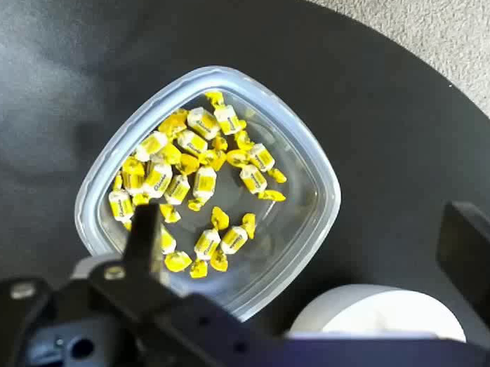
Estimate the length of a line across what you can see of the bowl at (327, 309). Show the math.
Actual size ≈ 12.3 cm
Edges: (301, 310), (453, 313)
Size in pixels = √((453 - 301)² + (313 - 310)²) = 152 px
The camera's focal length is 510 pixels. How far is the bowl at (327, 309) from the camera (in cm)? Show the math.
Depth = focal length × actual size / size in pixels = 510 × 12.3 / 152 = 41.3 cm
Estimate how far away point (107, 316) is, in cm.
11.0
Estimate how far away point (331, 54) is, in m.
0.427
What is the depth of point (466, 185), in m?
0.485
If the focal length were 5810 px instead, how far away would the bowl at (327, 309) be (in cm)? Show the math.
Depth = focal length × actual size / size in pixels = 5810 × 12.3 / 152 = 470.2 cm
